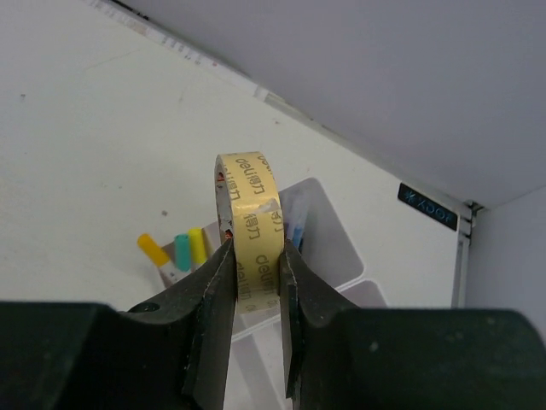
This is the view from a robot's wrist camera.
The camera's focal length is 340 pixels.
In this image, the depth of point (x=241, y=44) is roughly 0.47 m.
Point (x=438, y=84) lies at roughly 0.41 m from the camera.
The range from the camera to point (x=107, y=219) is 0.35 m.
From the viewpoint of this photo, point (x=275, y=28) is 0.43 m away.
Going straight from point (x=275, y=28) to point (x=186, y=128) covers 0.17 m.
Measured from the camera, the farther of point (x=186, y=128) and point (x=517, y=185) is point (x=517, y=185).
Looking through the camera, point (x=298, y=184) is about 0.29 m away.
